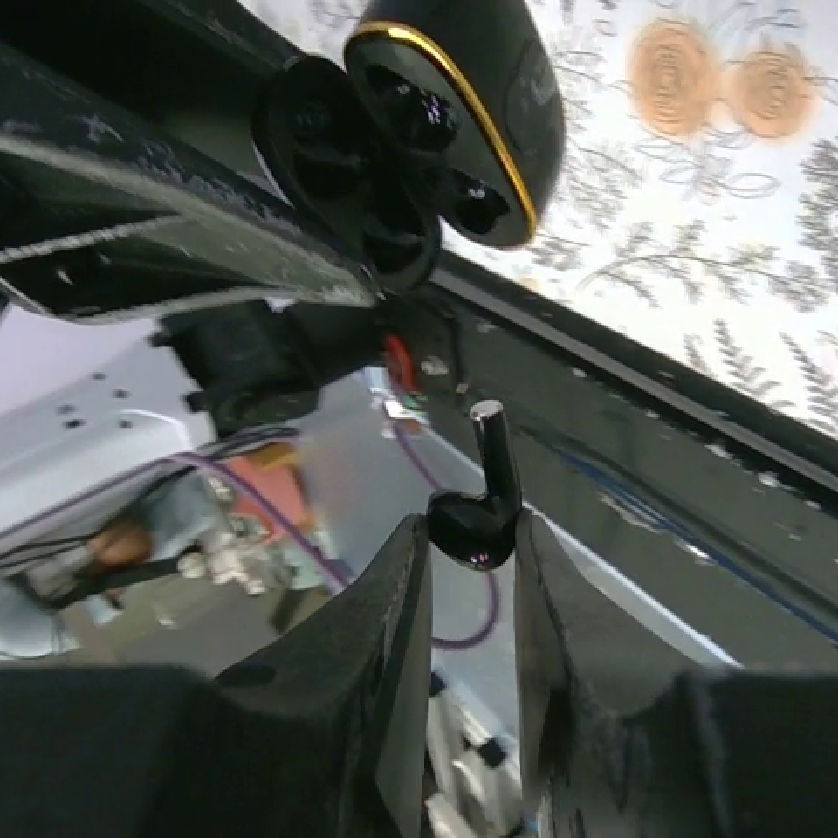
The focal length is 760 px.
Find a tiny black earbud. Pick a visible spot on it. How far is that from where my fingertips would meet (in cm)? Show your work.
Where the fingertips would meet: pixel (474, 520), depth ≈ 14.9 cm
Tiny black earbud: pixel (473, 522), depth ≈ 13.7 cm
Forward = object depth - fingertip depth = 13.7 - 14.9 = -1.2 cm
Right of the fingertips ≈ 0.0 cm
Down from the fingertips ≈ -0.1 cm
Straight-line distance = √(forward² + right² + down²) = √((-1.2)² + 0.0² + (-0.1)²) = 1.2 cm
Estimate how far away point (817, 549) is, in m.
0.31
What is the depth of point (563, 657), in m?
0.08
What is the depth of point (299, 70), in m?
0.13
